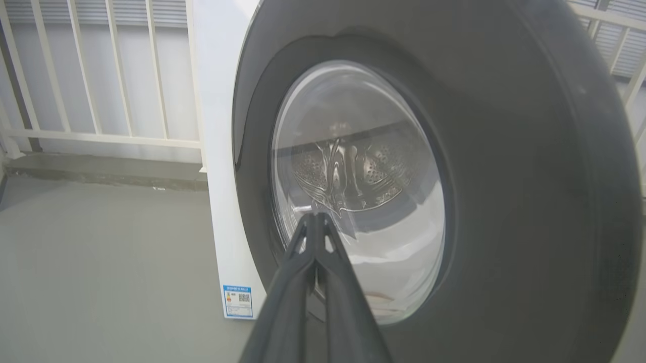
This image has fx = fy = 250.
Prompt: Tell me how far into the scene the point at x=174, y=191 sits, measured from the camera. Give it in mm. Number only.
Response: 1293

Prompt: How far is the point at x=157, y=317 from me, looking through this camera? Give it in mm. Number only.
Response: 635

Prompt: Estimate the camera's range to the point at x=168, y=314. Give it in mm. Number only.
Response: 645

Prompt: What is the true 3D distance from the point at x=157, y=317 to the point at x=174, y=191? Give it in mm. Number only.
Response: 786

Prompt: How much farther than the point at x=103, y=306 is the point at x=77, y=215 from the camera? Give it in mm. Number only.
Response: 370

